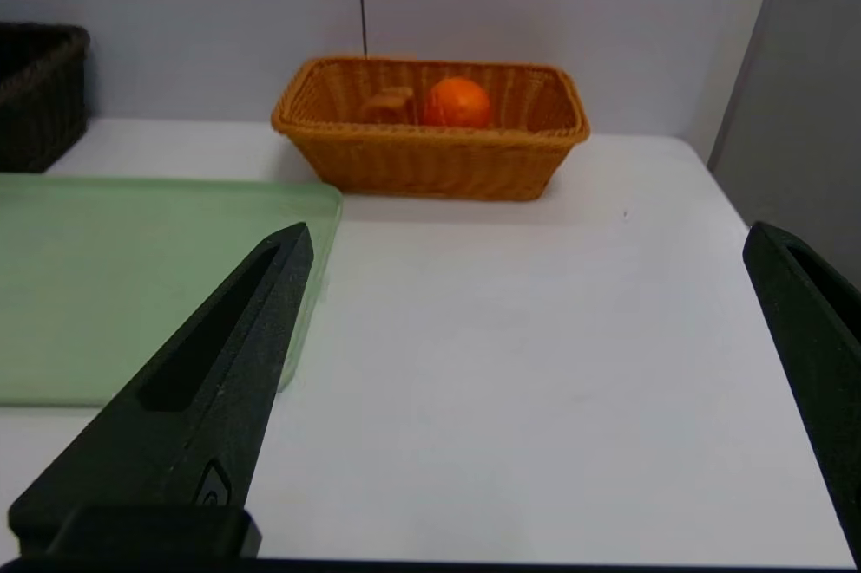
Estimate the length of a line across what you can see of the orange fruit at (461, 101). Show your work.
True size ≈ 6.5 cm
Opposite edges: (426, 100), (489, 103)
Apparent size = sqrt((489 - 426)^2 + (103 - 100)^2) = 63 px
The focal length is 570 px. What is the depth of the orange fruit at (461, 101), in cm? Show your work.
Distance from the camera = focal length * true size / apparent size = 570 * 6.5 / 63 = 58.8 cm
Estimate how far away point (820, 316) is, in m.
0.088
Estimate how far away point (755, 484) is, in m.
0.337
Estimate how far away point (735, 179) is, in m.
1.006
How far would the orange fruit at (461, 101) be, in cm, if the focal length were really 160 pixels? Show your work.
Distance from the camera = focal length * true size / apparent size = 160 * 6.5 / 63 = 16.5 cm
